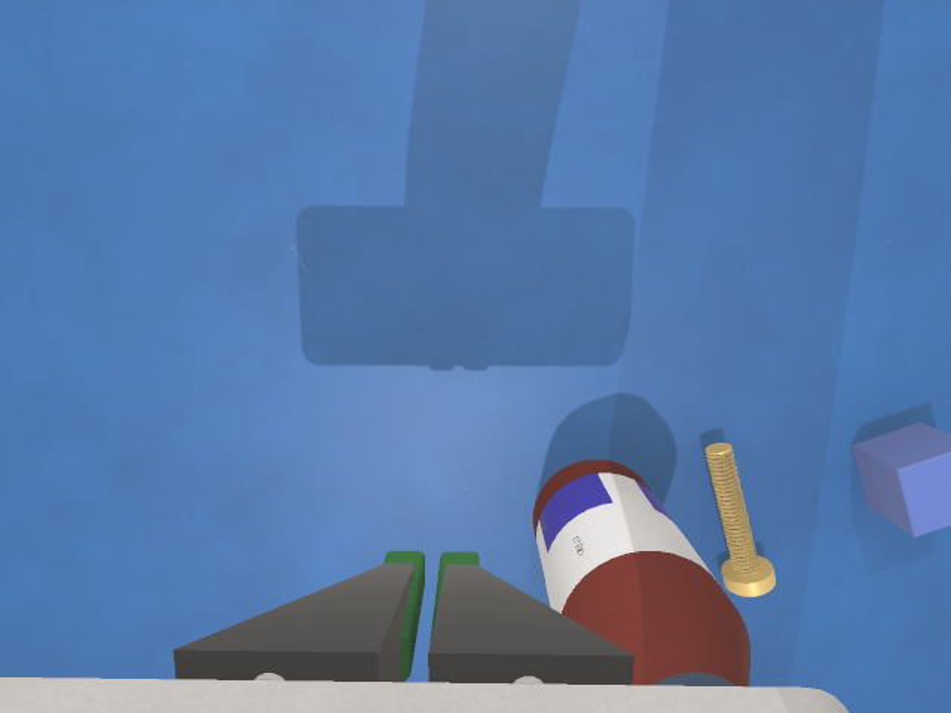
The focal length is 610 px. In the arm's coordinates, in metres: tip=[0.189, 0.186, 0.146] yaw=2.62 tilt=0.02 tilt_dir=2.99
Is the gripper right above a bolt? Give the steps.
Bolt: at (743, 560)
Spot straight below the gripper: (447, 434)
Gap right in the image ≈ 0.114 m
Gap up in the image ≈ -0.045 m
Image right, in the arm's axes = (cos(yaw), sin(yaw)) = (cos(2.62), sin(2.62)) = (-0.867, 0.498)
Image up, in the arm's axes = (-sin(yaw), cos(yaw)) = (-0.498, -0.867)
Move = gap right × image right + gap up × image up = 0.114 × (-0.867, 0.498) + (-0.045) × (-0.498, -0.867) = (-0.076, 0.096) m
New position = tip + move = (0.189, 0.186) + (-0.076, 0.096) = (0.113, 0.282) m
Length of the move = √((-0.076)² + 0.096²) = 0.122 m
Lined up (within 0.02 m)? 0.122 ≥ 0.02, so no
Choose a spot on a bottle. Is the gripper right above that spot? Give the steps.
Bottle: at (636, 578)
Spot straight below the gripper: (447, 434)
Gap right in the image ≈ 0.051 m
Gap up in the image ≈ -0.011 m
Image right, in the arm's axes = (cos(yaw), sin(yaw)) = (cos(2.62), sin(2.62)) = (-0.867, 0.498)
Image up, in the arm's axes = (-sin(yaw), cos(yaw)) = (-0.498, -0.867)
Move = gap right × image right + gap up × image up = 0.051 × (-0.867, 0.498) + (-0.011) × (-0.498, -0.867) = (-0.039, 0.035) m
New position = tip + move = (0.189, 0.186) + (-0.039, 0.035) = (0.150, 0.221) m
Length of the move = √((-0.039)² + 0.035²) = 0.052 m
Lined up (within 0.02 m)? 0.052 ≥ 0.02, so no
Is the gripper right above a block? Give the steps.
Block: at (908, 477)
Spot straight below the gripper: (447, 434)
Gap right in the image ≈ 0.162 m
Gap up in the image ≈ -0.006 m
Image right, in the arm's axes = (cos(yaw), sin(yaw)) = (cos(2.62), sin(2.62)) = (-0.867, 0.498)
Image up, in the arm's axes = (-sin(yaw), cos(yaw)) = (-0.498, -0.867)
Move = gap right × image right + gap up × image up = 0.162 × (-0.867, 0.498) + (-0.006) × (-0.498, -0.867) = (-0.137, 0.086) m
New position = tip + move = (0.189, 0.186) + (-0.137, 0.086) = (0.052, 0.272) m
Length of the move = √((-0.137)² + 0.086²) = 0.162 m
Lined up (within 0.02 m)? 0.162 ≥ 0.02, so no
